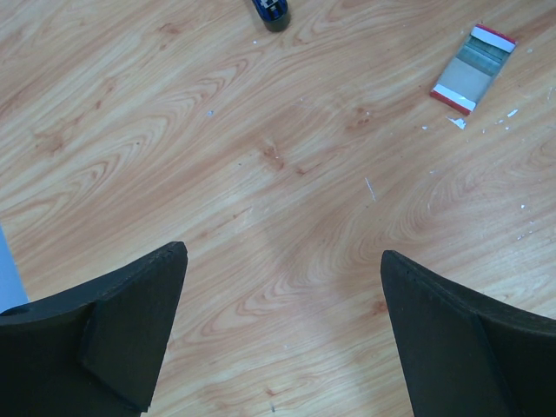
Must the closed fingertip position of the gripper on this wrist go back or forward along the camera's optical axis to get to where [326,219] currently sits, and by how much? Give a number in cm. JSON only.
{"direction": "forward", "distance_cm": 16.3}

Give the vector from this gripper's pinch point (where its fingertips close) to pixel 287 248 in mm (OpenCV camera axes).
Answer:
(4, 16, 170)

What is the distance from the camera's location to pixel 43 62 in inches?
15.45

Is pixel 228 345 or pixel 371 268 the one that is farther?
pixel 228 345

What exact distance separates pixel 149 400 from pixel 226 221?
22.6 cm

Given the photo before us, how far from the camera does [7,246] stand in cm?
39.1

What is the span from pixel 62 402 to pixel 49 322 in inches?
0.83

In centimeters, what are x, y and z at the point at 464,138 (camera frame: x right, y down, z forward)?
(15.6, -6.3, 29.0)

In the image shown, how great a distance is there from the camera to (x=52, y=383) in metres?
0.067

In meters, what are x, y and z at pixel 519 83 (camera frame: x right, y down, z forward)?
(0.199, -0.108, 0.283)

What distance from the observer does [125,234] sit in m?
0.357

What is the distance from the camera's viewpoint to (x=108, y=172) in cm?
36.6

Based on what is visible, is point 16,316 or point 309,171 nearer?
point 16,316

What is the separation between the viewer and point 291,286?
31.6 centimetres

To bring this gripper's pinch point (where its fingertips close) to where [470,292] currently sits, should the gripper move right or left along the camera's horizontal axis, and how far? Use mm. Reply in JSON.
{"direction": "right", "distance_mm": 54}

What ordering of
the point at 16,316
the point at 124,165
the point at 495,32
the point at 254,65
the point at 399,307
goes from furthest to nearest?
the point at 124,165 → the point at 254,65 → the point at 495,32 → the point at 399,307 → the point at 16,316

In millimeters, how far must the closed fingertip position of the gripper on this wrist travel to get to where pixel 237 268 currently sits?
188

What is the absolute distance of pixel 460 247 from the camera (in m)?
0.286

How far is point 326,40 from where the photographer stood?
0.321 m

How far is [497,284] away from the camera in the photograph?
27.8 cm

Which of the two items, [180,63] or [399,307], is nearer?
[399,307]

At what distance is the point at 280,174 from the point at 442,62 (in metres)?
0.175

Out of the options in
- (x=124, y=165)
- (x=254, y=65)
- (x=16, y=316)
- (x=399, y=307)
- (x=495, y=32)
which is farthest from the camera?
(x=124, y=165)

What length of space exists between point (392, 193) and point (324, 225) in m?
0.067

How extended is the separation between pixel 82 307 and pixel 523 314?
10.4cm

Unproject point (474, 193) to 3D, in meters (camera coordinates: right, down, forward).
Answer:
(0.163, -0.016, 0.286)

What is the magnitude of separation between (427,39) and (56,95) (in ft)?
1.317
